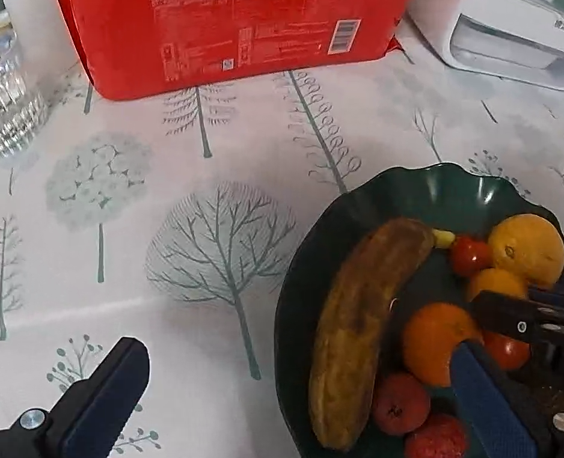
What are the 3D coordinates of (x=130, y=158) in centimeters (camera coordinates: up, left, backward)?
(5.2, 11.2, -25.4)

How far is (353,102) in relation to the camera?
0.973 ft

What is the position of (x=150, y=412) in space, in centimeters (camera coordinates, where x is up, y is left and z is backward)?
(-10.0, 7.4, -17.6)

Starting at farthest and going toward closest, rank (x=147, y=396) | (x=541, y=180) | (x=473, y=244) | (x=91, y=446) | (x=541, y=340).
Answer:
1. (x=541, y=180)
2. (x=473, y=244)
3. (x=147, y=396)
4. (x=541, y=340)
5. (x=91, y=446)

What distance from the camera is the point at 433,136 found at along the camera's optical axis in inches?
11.24

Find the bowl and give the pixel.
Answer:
(418, 192)

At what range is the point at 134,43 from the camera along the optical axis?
225 millimetres

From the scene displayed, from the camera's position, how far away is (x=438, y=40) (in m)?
0.314

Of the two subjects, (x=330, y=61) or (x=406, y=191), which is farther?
(x=330, y=61)

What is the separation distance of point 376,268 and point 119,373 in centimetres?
13.3

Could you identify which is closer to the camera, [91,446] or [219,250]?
[91,446]

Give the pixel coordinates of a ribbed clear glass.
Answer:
[2, 107]

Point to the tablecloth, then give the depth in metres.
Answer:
(56, 252), 0.216 metres

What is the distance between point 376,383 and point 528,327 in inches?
3.15

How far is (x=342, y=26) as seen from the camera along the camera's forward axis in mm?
272

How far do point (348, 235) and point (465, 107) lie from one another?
208 millimetres

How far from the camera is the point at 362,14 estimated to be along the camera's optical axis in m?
0.263

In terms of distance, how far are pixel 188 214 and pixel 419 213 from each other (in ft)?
0.495

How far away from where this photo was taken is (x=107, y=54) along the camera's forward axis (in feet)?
0.747

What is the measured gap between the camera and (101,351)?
0.190 m
